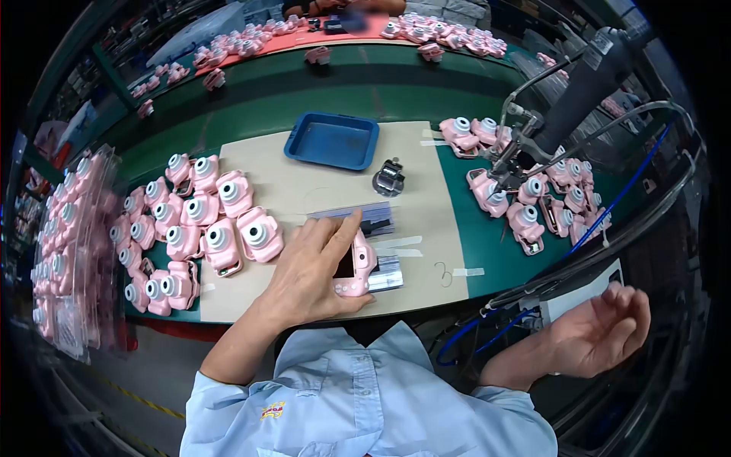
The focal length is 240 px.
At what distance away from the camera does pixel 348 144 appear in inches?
15.91

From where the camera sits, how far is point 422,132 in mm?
426

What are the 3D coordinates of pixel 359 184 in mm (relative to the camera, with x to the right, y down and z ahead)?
(-2, -90, 395)

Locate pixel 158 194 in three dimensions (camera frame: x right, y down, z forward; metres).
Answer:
(-0.416, -0.089, 0.342)

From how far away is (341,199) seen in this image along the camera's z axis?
0.383 m

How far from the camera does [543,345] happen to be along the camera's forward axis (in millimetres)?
168

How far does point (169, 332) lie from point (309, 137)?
2.630 feet

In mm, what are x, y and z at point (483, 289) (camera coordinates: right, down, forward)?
(204, 86, 344)

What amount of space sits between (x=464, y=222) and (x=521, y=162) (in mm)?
179

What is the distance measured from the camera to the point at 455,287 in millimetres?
344

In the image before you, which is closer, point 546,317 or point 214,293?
point 214,293

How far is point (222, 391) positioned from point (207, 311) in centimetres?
15.3

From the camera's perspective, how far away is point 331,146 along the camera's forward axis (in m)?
0.403

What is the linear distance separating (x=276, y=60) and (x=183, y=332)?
36.51 inches

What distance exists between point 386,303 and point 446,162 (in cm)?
28.2

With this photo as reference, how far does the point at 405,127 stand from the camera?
16.86 inches

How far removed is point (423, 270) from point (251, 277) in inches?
10.80

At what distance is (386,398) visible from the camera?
0.761 feet

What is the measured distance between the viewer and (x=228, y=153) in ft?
1.341

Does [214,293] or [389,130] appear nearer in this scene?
[214,293]
